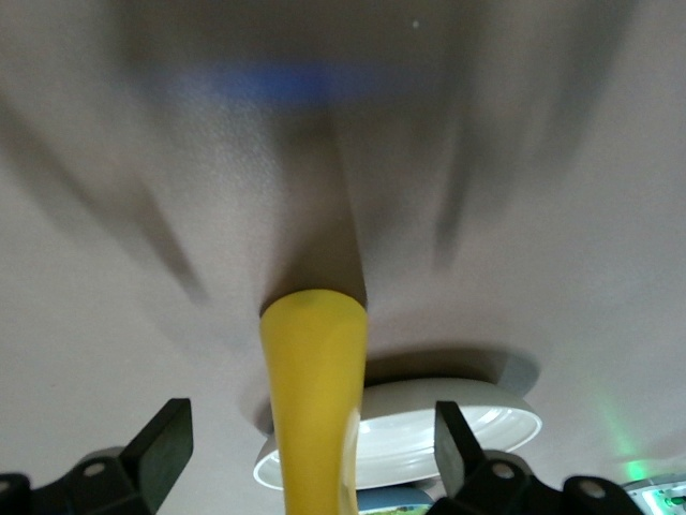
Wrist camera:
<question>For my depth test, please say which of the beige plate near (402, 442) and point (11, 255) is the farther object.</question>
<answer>beige plate near (402, 442)</answer>
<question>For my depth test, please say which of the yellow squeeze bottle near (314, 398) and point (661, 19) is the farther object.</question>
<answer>yellow squeeze bottle near (314, 398)</answer>
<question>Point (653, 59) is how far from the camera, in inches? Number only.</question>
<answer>4.1</answer>
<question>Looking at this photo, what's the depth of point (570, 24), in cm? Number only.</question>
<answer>9.5</answer>
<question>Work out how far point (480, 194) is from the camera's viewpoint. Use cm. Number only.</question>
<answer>13.5</answer>
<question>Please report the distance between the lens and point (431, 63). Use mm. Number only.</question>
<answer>98</answer>
